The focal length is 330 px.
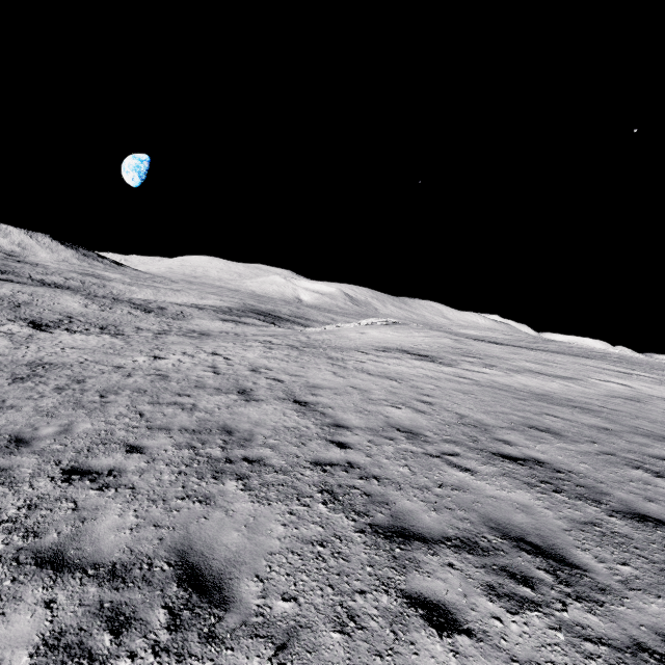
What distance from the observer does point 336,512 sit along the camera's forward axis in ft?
15.8

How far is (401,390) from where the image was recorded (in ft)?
41.7

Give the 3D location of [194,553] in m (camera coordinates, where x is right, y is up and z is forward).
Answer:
(-1.60, -2.57, 3.86)

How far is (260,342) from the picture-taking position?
27.0 m

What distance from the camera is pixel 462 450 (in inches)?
289

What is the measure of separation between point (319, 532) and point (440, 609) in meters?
1.63

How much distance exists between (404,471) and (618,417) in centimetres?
1037

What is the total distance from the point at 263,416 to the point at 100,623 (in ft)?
19.7

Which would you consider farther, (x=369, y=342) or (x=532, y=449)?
(x=369, y=342)

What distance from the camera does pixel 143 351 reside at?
20062mm

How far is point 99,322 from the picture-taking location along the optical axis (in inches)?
1441

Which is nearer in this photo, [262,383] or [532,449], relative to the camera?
[532,449]

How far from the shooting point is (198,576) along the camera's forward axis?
3.55 metres

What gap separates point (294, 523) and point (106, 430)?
536 cm

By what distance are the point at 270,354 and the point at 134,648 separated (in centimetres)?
1768

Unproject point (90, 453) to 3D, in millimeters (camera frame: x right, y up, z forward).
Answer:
(-4533, -2271, 6238)

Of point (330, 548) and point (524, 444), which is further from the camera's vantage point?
point (524, 444)

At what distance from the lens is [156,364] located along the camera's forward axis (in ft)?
52.4

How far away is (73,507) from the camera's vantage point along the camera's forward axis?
4.58 m

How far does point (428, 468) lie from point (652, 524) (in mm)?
3354

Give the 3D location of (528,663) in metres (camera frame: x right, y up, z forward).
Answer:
(1.69, -2.85, 2.86)

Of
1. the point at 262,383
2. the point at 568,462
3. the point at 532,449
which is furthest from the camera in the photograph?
the point at 262,383

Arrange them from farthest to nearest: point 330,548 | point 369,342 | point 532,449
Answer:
point 369,342
point 532,449
point 330,548
